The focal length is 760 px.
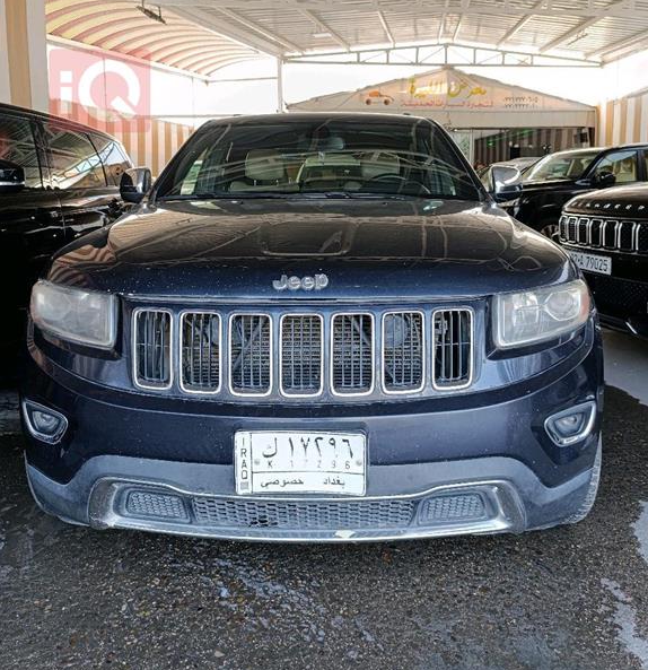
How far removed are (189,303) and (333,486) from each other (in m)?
0.61

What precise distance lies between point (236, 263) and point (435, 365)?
606 mm

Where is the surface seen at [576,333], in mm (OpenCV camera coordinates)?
(721, -3, 2180)

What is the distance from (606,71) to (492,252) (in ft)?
79.5

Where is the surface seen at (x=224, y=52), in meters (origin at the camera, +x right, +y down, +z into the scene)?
(-3.02, -8.53, 22.93)

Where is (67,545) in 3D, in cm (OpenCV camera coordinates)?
(-85, 70, 253)

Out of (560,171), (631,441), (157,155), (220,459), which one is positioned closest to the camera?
(220,459)

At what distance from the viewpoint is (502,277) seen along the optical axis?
2.09m

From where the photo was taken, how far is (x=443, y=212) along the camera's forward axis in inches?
109

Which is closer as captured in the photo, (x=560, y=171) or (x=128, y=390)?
(x=128, y=390)

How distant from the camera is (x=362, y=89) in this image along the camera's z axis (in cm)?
2017

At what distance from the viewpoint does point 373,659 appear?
1949 millimetres

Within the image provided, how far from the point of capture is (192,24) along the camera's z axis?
1920 cm

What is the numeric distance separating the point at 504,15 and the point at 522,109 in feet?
8.48

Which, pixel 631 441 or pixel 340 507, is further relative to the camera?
pixel 631 441

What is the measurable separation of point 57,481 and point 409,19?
20.0 meters

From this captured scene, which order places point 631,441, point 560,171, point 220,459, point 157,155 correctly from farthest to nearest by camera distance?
point 157,155
point 560,171
point 631,441
point 220,459

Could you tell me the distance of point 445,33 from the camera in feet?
73.8

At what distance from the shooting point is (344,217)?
261cm

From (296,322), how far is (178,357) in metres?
0.32

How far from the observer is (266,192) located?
10.5 feet

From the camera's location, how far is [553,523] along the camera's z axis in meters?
2.17

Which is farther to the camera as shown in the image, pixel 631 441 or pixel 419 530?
pixel 631 441
